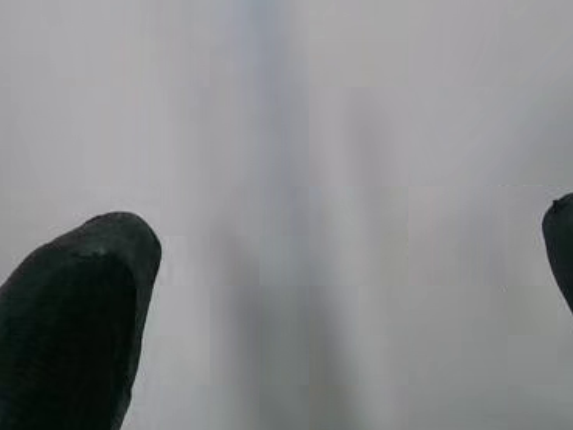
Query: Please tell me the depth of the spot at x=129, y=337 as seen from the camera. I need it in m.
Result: The camera is 0.085 metres from the spot at x=129, y=337.
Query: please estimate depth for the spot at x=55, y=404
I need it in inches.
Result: Its depth is about 2.6 inches.
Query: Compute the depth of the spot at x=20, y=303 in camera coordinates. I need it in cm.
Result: Roughly 7.2 centimetres from the viewpoint.
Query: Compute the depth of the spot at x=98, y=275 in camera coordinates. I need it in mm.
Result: I'd estimate 80 millimetres.
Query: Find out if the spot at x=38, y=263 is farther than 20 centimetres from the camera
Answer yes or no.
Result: no
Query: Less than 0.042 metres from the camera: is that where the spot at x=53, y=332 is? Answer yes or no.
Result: no
